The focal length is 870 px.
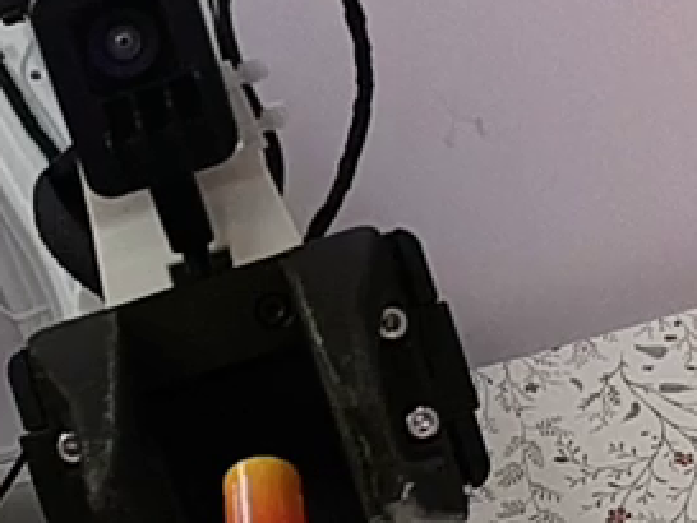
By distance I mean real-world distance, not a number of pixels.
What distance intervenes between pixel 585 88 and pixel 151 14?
63.0 cm

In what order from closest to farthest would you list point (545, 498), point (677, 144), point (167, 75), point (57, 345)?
point (57, 345)
point (167, 75)
point (545, 498)
point (677, 144)

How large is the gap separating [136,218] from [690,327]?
2.040ft

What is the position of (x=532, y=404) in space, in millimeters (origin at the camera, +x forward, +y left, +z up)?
(706, -153, -118)

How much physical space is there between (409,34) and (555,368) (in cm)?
31.2

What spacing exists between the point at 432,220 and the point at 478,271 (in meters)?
0.07

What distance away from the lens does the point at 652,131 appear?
2.531 ft

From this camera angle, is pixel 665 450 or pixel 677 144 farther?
pixel 677 144

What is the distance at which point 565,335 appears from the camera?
0.84 metres

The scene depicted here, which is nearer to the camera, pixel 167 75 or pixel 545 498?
pixel 167 75

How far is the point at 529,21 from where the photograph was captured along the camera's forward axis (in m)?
0.72

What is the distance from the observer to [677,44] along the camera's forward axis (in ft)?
2.43

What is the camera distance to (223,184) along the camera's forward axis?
267mm

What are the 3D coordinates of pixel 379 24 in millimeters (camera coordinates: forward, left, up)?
(704, -27, 196)

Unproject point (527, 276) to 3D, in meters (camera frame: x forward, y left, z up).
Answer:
(0.811, -0.168, -0.014)

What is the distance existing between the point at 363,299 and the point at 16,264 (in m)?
0.37

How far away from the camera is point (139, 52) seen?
18.2cm

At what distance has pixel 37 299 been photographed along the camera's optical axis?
0.47 m

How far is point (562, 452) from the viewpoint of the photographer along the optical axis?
0.64 metres

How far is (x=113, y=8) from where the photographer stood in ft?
0.58

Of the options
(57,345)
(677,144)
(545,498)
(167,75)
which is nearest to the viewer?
(57,345)

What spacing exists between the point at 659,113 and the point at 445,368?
65.1cm

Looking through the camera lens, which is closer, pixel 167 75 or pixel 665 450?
pixel 167 75
